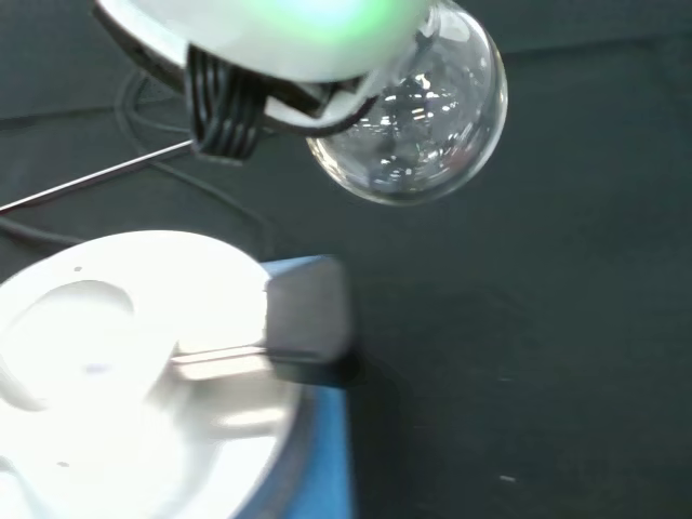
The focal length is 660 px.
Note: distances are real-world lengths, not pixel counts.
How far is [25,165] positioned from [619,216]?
0.39 m

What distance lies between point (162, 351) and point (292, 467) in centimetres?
6.1

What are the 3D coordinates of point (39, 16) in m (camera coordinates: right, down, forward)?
(-0.270, -0.213, 0.582)

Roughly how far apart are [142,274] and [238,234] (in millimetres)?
165

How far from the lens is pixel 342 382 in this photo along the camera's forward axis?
0.688 feet

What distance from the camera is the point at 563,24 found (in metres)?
0.48

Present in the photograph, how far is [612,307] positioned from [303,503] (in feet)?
0.62

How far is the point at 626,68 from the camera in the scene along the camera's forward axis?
17.55 inches

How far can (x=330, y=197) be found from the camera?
1.326 feet

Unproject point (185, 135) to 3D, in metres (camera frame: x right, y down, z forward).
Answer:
(-0.113, -0.086, 0.457)

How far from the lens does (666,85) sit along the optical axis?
43.0cm

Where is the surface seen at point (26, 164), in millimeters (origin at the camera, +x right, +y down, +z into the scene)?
(-222, -66, 459)

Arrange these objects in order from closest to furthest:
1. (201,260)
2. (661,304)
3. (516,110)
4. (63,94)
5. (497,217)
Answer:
(201,260) < (661,304) < (497,217) < (516,110) < (63,94)

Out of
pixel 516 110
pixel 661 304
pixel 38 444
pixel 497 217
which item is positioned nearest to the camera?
pixel 38 444

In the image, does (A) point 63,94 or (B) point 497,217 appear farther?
(A) point 63,94

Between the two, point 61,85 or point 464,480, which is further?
point 61,85

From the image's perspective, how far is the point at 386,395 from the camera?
0.32 meters

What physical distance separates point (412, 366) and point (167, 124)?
0.26 m

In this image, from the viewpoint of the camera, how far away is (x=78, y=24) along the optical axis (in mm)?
567

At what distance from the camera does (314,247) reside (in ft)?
1.25

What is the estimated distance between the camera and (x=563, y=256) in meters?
0.36

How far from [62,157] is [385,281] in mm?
253

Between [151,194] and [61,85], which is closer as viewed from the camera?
[151,194]
